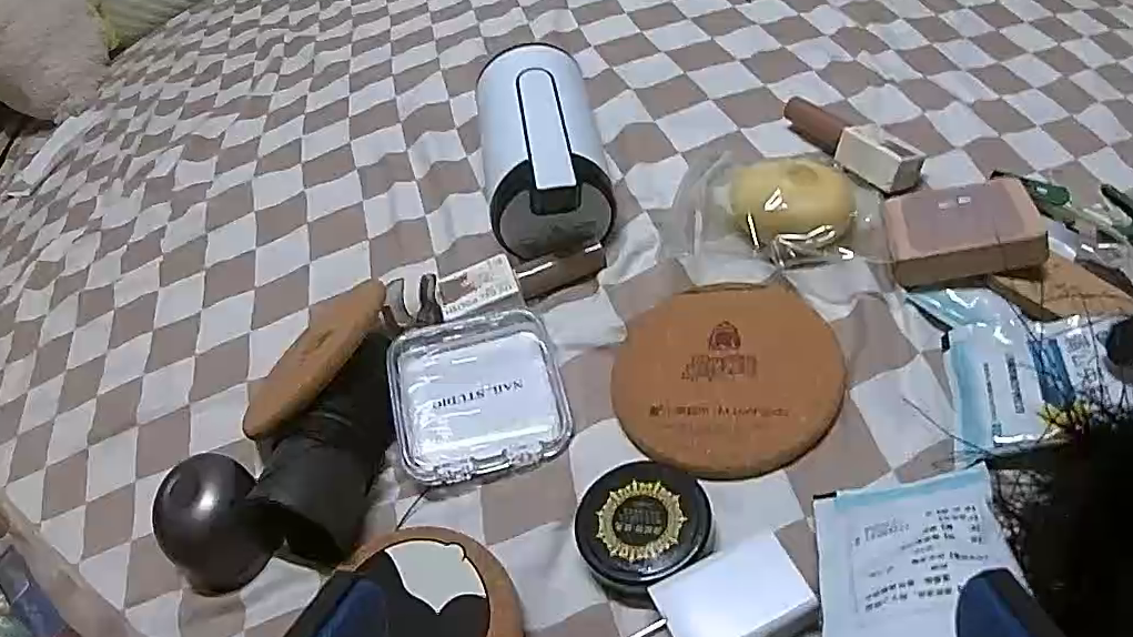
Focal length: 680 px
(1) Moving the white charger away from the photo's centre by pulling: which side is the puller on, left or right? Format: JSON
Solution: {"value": "right"}
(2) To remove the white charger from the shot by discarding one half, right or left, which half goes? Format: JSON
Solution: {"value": "right"}
